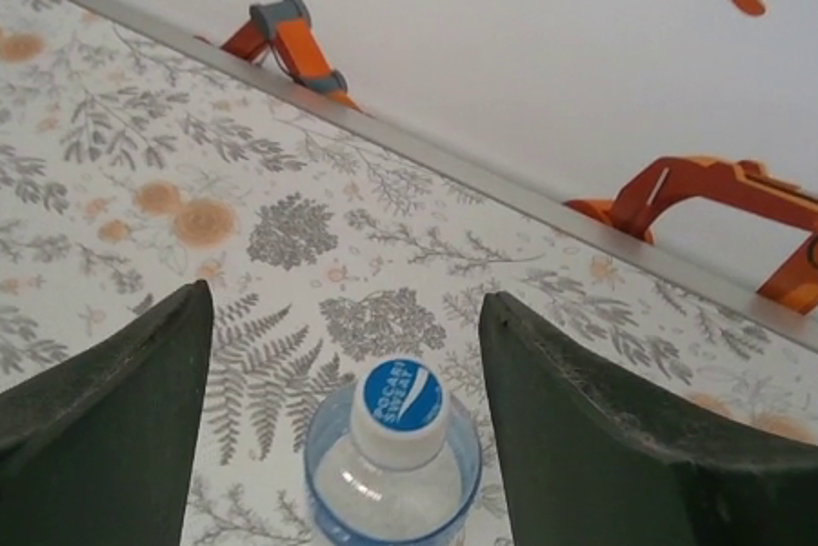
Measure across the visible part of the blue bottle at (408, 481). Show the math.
Actual size ≈ 6.0 cm
Edge pixels: (308, 492), (478, 475)
Size in pixels = √((478 − 308)² + (492 − 475)²) = 171 px
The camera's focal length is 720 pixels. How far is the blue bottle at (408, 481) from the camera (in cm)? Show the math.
Depth = focal length × actual size ÷ size in pixels = 720 × 6.0 ÷ 171 = 25.3 cm
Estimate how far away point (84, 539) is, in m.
0.079
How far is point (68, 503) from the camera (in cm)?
7.5
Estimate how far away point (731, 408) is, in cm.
38.8
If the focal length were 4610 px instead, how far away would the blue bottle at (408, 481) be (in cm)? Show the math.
Depth = focal length × actual size ÷ size in pixels = 4610 × 6.0 ÷ 171 = 161.8 cm
